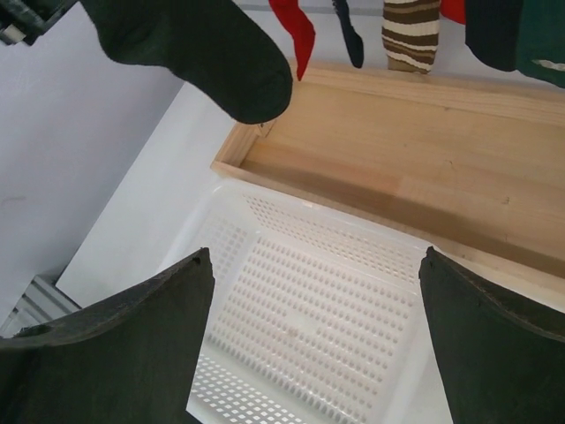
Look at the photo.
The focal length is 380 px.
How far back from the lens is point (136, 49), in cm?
28.3 centimeters
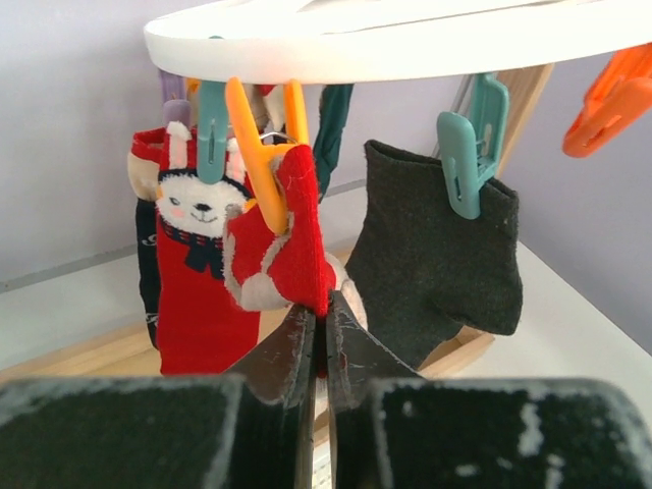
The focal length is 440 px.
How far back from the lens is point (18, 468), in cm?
2.9 centimeters
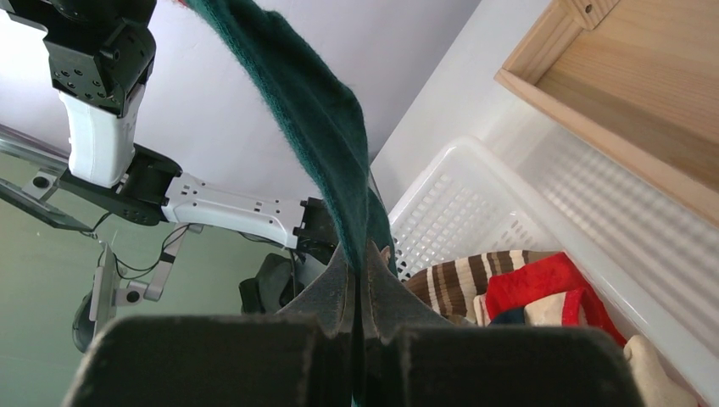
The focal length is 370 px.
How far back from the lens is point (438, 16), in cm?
71.7 centimeters
